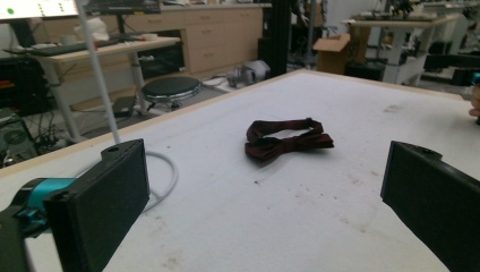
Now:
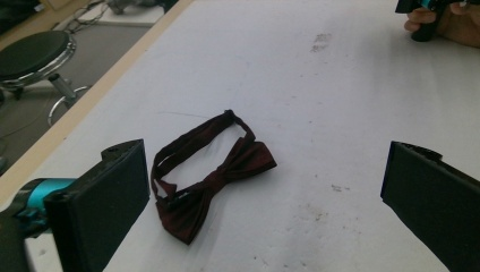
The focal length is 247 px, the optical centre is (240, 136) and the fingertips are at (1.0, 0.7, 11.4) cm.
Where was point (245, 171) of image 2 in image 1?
[312, 142]
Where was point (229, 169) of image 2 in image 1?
[300, 139]
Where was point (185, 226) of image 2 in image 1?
[261, 154]
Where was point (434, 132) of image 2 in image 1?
[473, 170]
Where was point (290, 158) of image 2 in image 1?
[345, 152]
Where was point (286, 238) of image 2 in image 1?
[327, 184]
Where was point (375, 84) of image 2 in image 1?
[430, 137]
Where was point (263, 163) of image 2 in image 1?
[325, 140]
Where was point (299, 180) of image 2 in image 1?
[347, 163]
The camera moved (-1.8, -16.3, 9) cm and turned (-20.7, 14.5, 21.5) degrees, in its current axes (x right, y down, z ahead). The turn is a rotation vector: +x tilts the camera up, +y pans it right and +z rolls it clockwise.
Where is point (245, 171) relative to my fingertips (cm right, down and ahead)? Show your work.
Same point in image 1: (312, 142)
Lens distortion: small
Corrected for the turn = (312, 142) rotated by (20.7, -14.5, -21.5) degrees = (231, 36)
Shift in y = 36 - 171 = -135 px
Pixels from centre = 36 - 136 = -100 px
Depth = (focal length * move down - pixels from centre * move ahead) / shift = (247 * (-16.3) - (-100) * 9) / (-135) = (-4026.1 - (-900)) / (-135) = -3126.1 / (-135) = 23.2 cm
Right of the camera = (x - centre x) * depth / focal length = (245 - 240) * 23.2 / 247 = 0.5 cm
Down from the camera = (y - centre y) * depth / focal length = (171 - 136) * 23.2 / 247 = 3.3 cm
From the fingertips = (right, down, depth) - fingertips = (0.5, 3.3, 23.2) - (1.0, 0.7, 11.4) = (-0.5, 2.6, 11.8) cm
Is that point where the fingertips would close? no
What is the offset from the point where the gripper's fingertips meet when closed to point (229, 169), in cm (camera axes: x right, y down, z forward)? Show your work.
Same point in image 1: (300, 139)
Lens distortion: small
Corrected for the turn = (300, 139) rotated by (20.7, -14.5, -21.5) degrees = (219, 37)
Shift in y = 37 - 169 = -132 px
Pixels from centre = 37 - 136 = -99 px
Depth = (focal length * move down - pixels from centre * move ahead) / shift = (247 * (-16.3) - (-99) * 9) / (-132) = (-4026.1 - (-891)) / (-132) = -3135.1 / (-132) = 23.8 cm
Right of the camera = (x - centre x) * depth / focal length = (229 - 240) * 23.8 / 247 = -1.1 cm
Down from the camera = (y - centre y) * depth / focal length = (169 - 136) * 23.8 / 247 = 3.2 cm
From the fingertips = (right, down, depth) - fingertips = (-1.1, 3.2, 23.8) - (1.0, 0.7, 11.4) = (-2.1, 2.5, 12.4) cm
Is that point where the fingertips would close? no
